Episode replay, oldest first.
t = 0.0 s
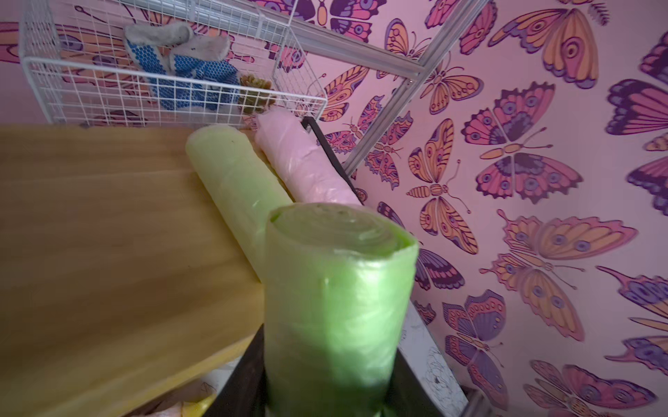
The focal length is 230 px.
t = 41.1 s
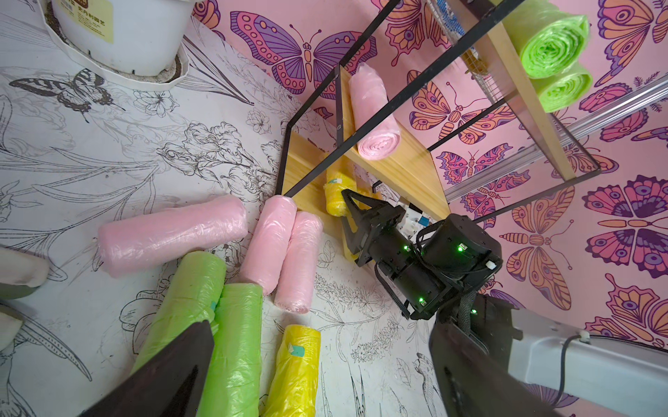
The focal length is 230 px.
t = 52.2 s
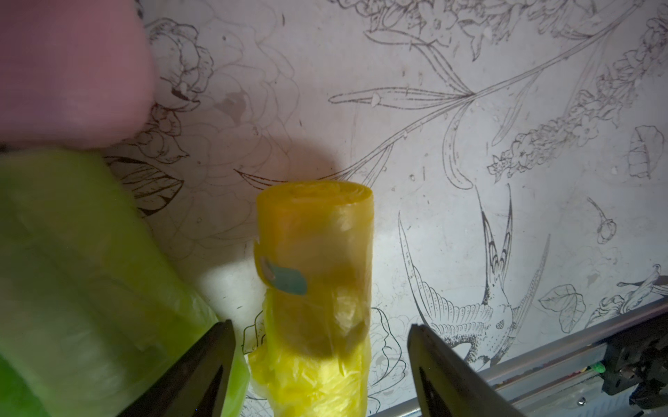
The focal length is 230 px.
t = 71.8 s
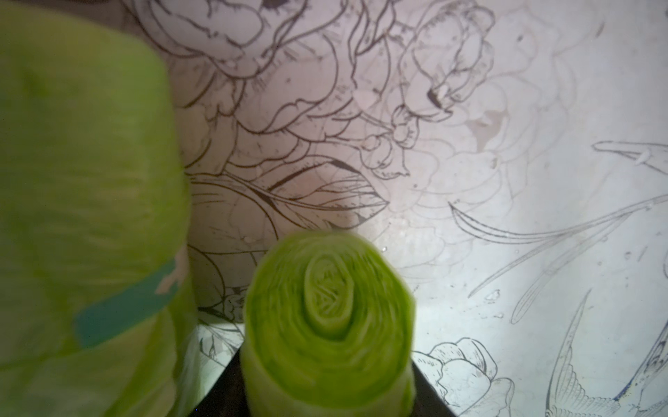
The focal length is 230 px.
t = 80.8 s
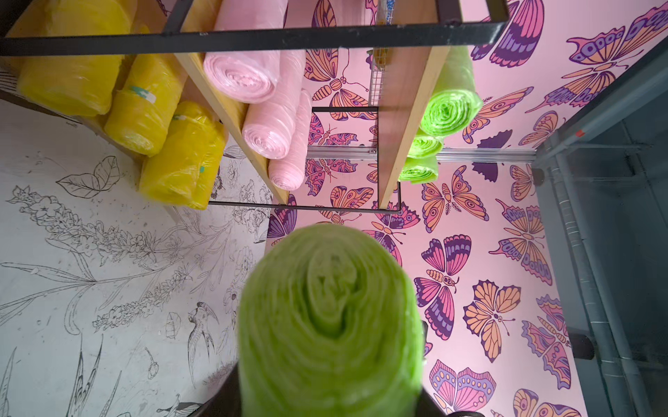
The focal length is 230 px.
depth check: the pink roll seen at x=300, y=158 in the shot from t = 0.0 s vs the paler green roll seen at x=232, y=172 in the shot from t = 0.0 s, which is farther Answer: The pink roll
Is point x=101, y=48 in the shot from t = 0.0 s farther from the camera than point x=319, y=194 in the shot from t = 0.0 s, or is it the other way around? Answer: Point x=101, y=48 in the shot from t = 0.0 s
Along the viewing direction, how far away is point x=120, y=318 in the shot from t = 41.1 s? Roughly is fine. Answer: Approximately 223 mm
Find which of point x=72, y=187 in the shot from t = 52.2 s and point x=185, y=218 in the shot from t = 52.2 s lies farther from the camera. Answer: Point x=185, y=218 in the shot from t = 52.2 s
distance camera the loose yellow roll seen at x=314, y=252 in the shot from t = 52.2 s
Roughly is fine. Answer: Approximately 86 mm
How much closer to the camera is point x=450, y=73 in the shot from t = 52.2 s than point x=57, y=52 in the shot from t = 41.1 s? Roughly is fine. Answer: 162 mm
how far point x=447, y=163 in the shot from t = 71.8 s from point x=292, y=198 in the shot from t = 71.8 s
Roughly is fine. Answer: Approximately 58 mm
